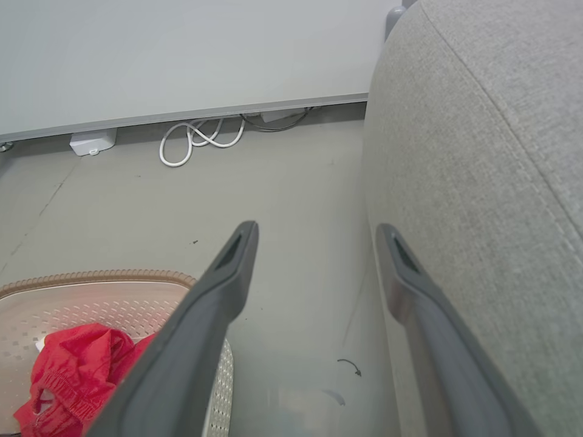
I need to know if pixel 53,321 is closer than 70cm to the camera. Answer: yep
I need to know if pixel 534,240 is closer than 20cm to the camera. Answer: yep
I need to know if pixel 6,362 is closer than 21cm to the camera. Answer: nope
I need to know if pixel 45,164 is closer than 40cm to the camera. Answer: nope
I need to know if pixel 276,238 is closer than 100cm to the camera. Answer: yep
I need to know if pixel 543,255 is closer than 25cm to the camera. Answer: yep
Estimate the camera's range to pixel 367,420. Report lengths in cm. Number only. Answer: 33.9
